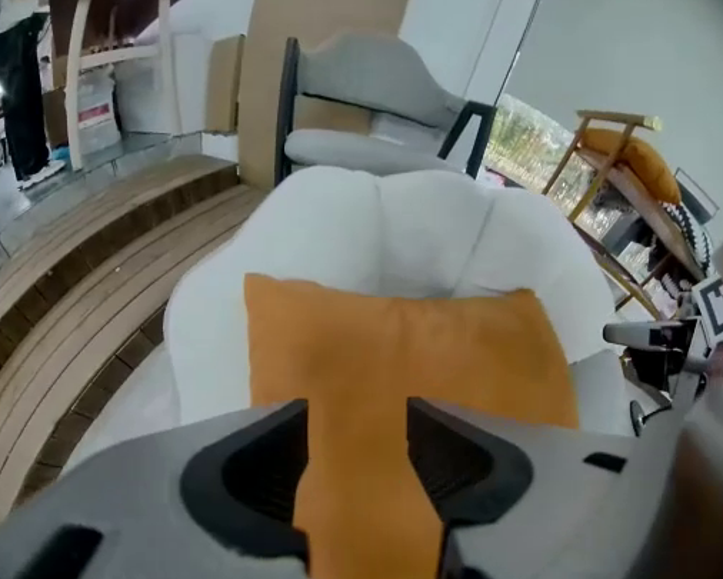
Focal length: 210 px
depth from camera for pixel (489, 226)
39.6 cm

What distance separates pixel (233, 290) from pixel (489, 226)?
46.3 cm

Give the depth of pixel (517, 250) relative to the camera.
39.4 cm

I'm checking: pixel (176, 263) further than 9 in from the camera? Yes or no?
yes

